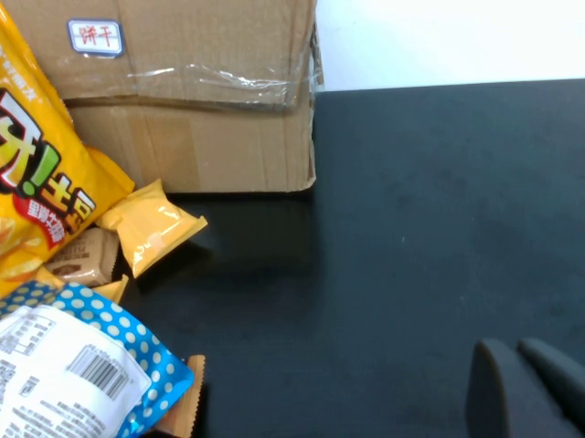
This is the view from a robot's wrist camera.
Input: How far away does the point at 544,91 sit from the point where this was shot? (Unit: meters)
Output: It's about 0.610 m away.
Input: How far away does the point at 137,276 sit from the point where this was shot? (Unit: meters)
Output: It's about 0.429 m away.
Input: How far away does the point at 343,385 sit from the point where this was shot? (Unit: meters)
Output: It's about 0.362 m away.
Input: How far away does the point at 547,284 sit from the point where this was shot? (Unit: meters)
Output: It's about 0.412 m away.
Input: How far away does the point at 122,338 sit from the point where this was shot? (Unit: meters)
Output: It's about 0.325 m away.
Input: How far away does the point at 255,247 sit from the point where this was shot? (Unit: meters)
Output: It's about 0.459 m away.
